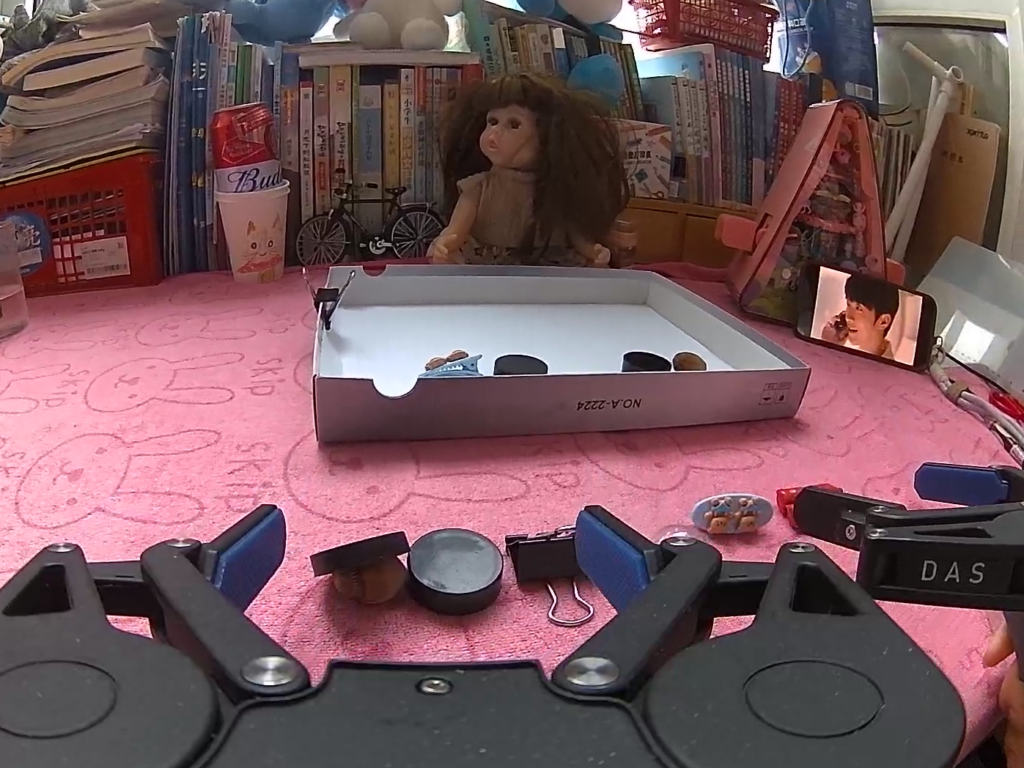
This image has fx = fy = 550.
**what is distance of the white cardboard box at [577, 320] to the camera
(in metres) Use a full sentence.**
Along the camera's viewing axis, the white cardboard box at [577, 320] is 0.447 metres out.

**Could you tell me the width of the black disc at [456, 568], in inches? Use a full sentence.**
To fit around the black disc at [456, 568], the fingers should spread 1.2 inches.

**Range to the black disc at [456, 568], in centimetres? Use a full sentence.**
From where the picture was taken, the black disc at [456, 568] is about 17.8 centimetres away.

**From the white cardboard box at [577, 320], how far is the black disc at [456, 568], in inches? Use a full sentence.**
The vector from the white cardboard box at [577, 320] to the black disc at [456, 568] has a length of 12.3 inches.

